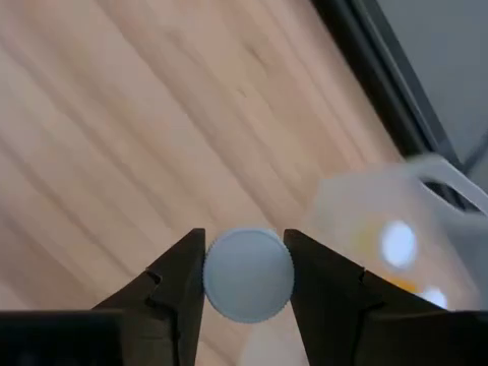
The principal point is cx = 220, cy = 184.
Vector, fingertips to the medicine bottle, camera axes x right, y down, z forward, cm.
(-0.2, 0.6, -1.8)
